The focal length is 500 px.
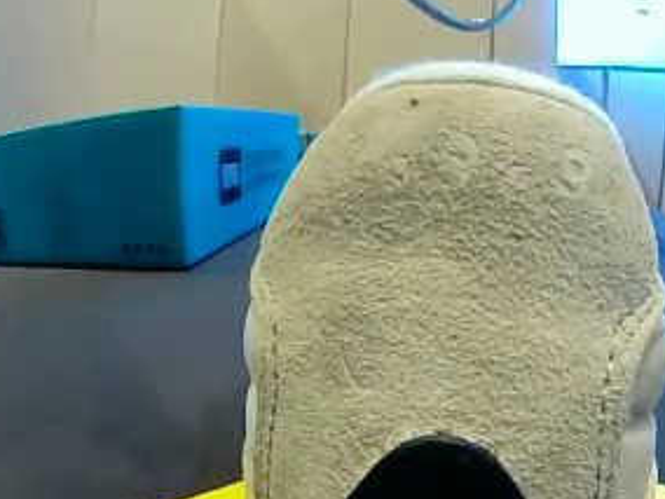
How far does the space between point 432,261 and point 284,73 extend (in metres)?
2.657

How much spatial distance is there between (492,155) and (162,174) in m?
0.385

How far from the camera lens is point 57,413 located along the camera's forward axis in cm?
20.1

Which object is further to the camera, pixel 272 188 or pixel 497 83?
pixel 272 188

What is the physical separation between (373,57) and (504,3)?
0.676m

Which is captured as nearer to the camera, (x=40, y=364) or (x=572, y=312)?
(x=572, y=312)

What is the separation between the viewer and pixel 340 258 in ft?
0.238

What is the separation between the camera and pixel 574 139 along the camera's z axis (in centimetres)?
6.5

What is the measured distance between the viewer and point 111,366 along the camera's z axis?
0.249 m

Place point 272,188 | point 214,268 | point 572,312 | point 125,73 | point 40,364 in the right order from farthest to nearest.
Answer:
point 125,73, point 272,188, point 214,268, point 40,364, point 572,312

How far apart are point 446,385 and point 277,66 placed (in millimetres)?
2700

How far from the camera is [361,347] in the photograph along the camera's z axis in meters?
0.068

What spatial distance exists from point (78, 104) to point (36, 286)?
224.0 cm

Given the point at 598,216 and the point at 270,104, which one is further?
the point at 270,104

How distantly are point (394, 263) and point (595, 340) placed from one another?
0.031 metres

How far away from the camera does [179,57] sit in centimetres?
256.2

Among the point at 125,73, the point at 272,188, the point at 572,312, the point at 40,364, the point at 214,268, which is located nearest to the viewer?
the point at 572,312

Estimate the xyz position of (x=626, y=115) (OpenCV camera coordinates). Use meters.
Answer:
(1.237, -0.616, 1.824)

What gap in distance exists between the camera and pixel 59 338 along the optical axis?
0.285 m

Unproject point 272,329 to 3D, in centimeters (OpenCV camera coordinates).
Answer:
(-0.9, 1.2, 7.5)

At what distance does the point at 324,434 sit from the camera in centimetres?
6.7

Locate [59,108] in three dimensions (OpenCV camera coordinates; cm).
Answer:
(-139.7, -70.4, 214.3)

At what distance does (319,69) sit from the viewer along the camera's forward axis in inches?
96.06
